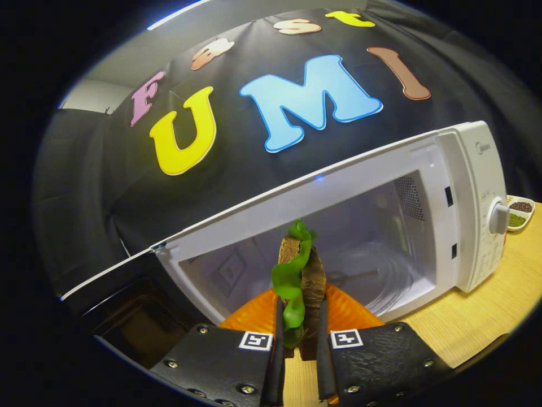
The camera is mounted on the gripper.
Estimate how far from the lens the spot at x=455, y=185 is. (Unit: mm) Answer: 110 mm
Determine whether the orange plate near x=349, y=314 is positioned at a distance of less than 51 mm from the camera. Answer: nope
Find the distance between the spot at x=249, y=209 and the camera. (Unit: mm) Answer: 149 mm
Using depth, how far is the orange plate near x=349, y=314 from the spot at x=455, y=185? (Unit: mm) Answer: 167 mm
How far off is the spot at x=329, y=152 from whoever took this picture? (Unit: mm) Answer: 440 mm
